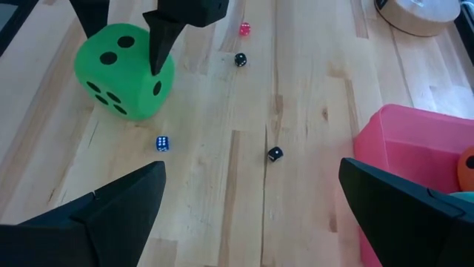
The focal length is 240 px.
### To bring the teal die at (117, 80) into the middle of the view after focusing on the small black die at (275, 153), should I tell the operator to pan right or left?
left

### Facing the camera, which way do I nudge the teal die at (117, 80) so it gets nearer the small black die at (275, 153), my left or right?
left

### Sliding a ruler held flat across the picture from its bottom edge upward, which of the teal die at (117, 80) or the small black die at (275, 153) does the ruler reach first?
the small black die

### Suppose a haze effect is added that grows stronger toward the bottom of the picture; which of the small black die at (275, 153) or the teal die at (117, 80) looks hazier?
the small black die

